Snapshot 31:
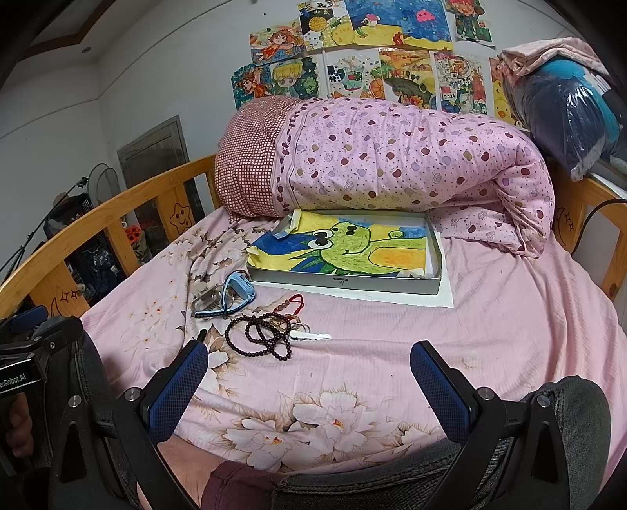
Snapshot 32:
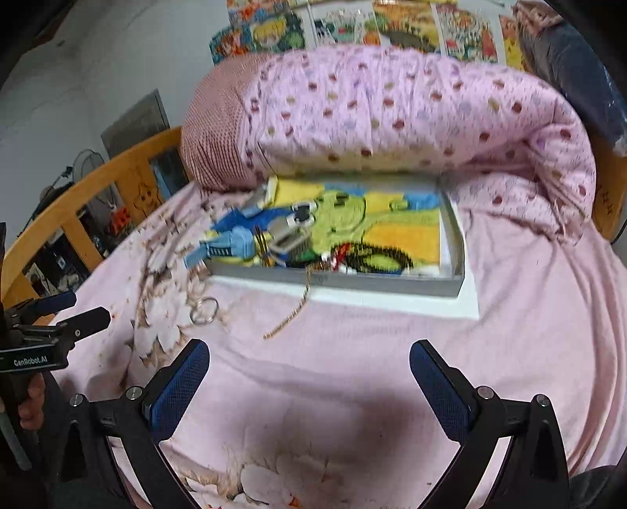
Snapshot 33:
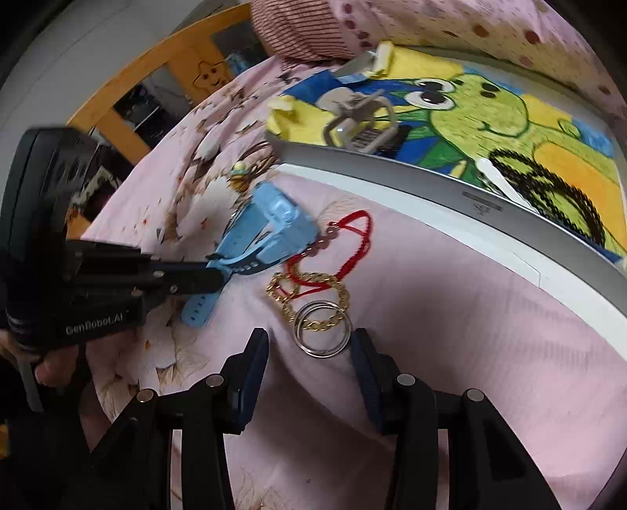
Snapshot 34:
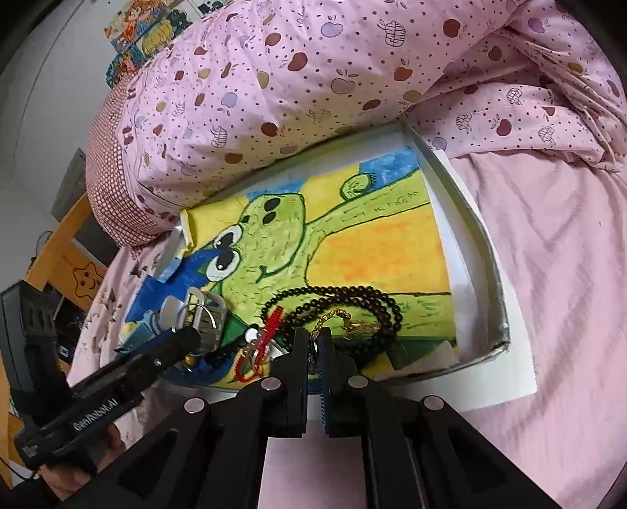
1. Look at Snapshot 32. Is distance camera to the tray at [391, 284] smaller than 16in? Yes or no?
Yes.
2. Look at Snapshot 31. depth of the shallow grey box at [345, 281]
Looking through the camera, the shallow grey box at [345, 281] is about 15.1in away.
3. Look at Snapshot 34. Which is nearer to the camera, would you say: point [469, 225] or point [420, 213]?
Checking point [469, 225] against point [420, 213], the one with less depth is point [469, 225].
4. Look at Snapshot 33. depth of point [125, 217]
The distance from the camera to point [125, 217] is 11.6in.
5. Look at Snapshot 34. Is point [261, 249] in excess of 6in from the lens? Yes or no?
Yes.
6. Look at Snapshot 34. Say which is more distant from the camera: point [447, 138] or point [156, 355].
Of point [447, 138] and point [156, 355], the more remote from the camera is point [447, 138].
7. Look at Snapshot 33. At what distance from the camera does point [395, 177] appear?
From the lens, point [395, 177] is about 5.2in away.
